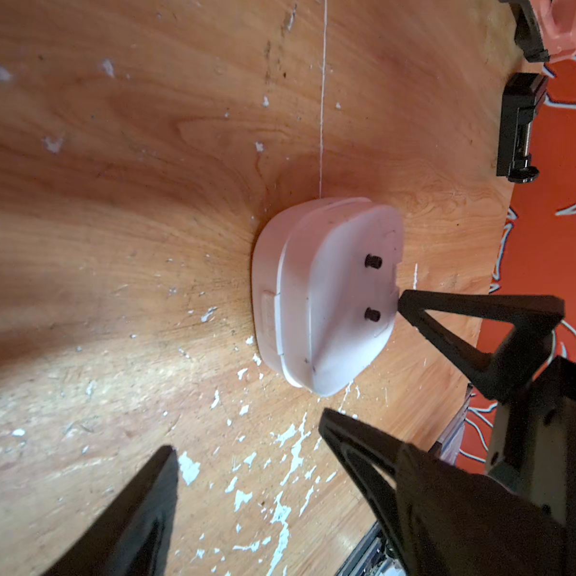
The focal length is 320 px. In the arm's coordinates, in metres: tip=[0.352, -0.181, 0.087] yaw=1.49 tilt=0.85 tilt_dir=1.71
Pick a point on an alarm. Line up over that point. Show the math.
Alarm: pixel (323, 298)
Going straight down, the gripper lands at: (172, 372)
Offset right in the image ~ 0.061 m
Offset up in the image ~ 0.023 m
Image right, in the arm's axes = (cos(yaw), sin(yaw)) = (cos(1.49), sin(1.49)) = (0.081, 0.997)
Image up, in the arm's axes = (-sin(yaw), cos(yaw)) = (-0.997, 0.081)
Move = offset right * image right + offset up * image up = 0.061 * (0.081, 0.997) + 0.023 * (-0.997, 0.081) = (-0.018, 0.063) m
Target = tip + move = (0.352, -0.181) + (-0.018, 0.063) = (0.334, -0.118) m
Length of the move = sqrt((-0.018)**2 + 0.063**2) = 0.066 m
Lined up before the move (within 0.02 m)? 0.066 >= 0.02, so no
